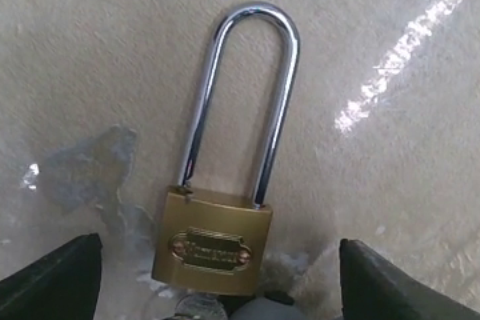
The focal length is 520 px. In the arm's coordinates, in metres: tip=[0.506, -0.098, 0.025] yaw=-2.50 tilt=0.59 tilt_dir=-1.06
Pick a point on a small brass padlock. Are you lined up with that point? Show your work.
Small brass padlock: pixel (214, 235)
Going straight down, the gripper lands at: (218, 248)
Error right in the image ≈ -0.002 m
Error up in the image ≈ 0.006 m
Image right, in the arm's axes = (cos(yaw), sin(yaw)) = (cos(-2.50), sin(-2.50)) = (-0.801, -0.598)
Image up, in the arm's axes = (-sin(yaw), cos(yaw)) = (0.598, -0.801)
Move = error right · image right + error up · image up = -0.002 · (-0.801, -0.598) + 0.006 · (0.598, -0.801) = (0.005, -0.004) m
New position = tip + move = (0.506, -0.098) + (0.005, -0.004) = (0.511, -0.102) m
Distance to move = √(0.005² + (-0.004)²) = 0.006 m
Lined up (within 0.02 m)? 0.006 < 0.02, so yes
